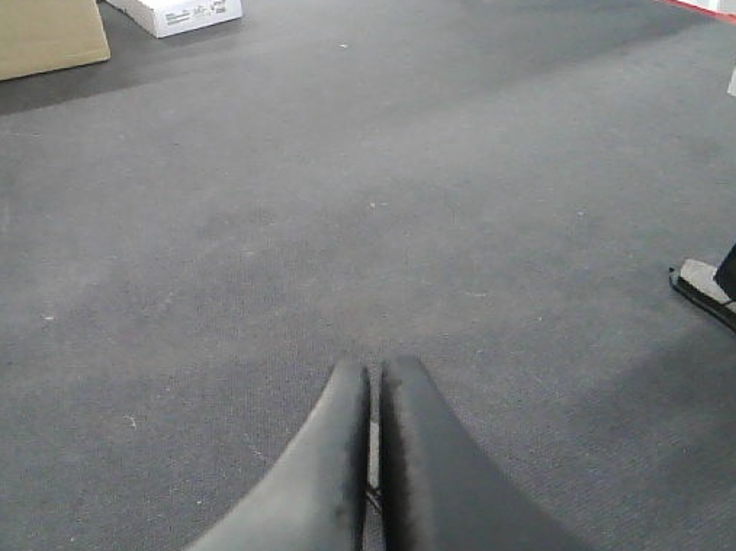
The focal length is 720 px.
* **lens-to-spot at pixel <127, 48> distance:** 1015 mm
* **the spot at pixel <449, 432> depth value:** 93 mm
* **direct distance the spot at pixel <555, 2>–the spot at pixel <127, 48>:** 633 mm
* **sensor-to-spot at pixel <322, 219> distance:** 625 mm
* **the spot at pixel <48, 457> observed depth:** 438 mm
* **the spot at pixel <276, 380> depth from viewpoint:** 474 mm
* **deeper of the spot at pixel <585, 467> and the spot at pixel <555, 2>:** the spot at pixel <555, 2>
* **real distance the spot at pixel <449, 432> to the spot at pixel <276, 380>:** 391 mm
